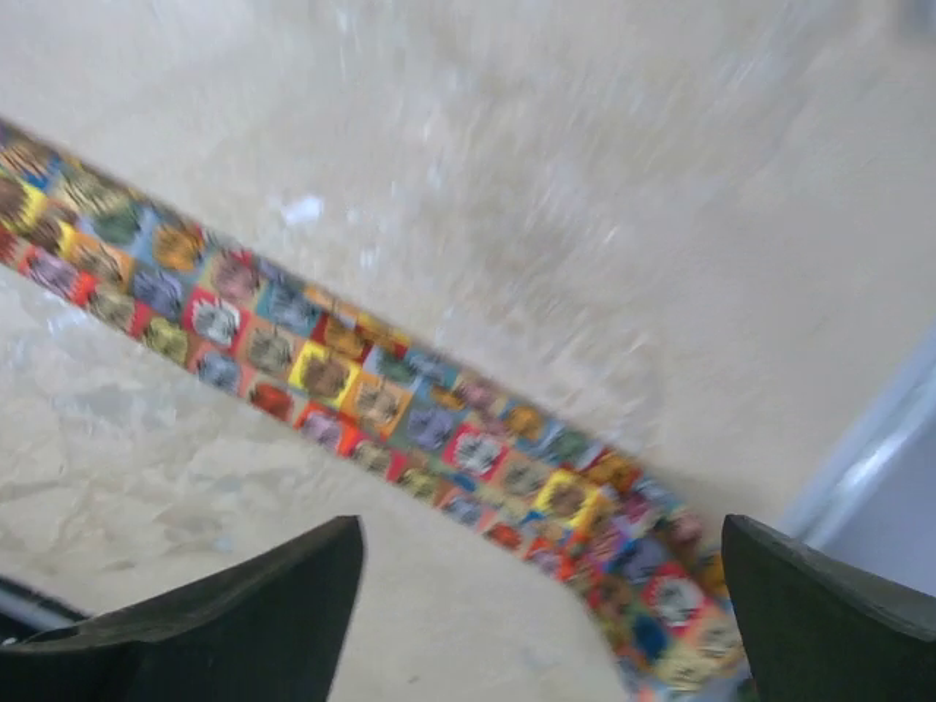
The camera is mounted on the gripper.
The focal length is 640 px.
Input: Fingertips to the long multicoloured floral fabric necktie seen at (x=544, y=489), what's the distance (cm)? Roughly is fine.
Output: Close to 14 cm.
